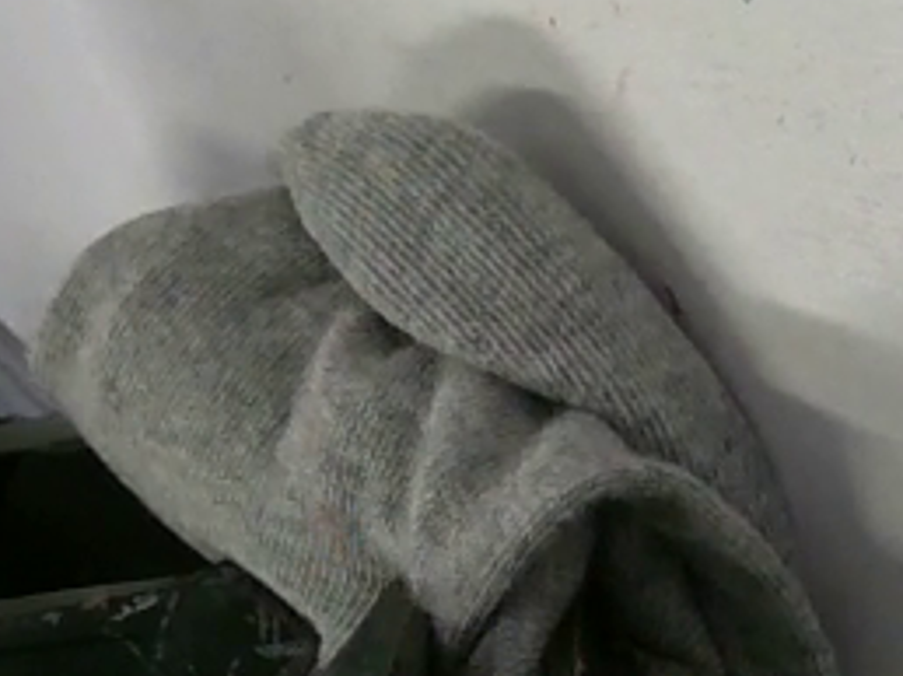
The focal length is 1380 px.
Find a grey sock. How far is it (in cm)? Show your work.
Location: (365, 376)
Endpoints: (316, 623), (676, 334)
Apparent span = √((676 - 316)² + (623 - 334)²) = 462 px
Actual span ≈ 4.7 cm
Depth = focal length · actual span / apparent span = 1380 · 4.7 / 462 = 14.0 cm
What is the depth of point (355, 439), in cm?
13.5
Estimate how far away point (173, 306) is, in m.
0.146
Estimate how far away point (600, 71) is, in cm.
12.7
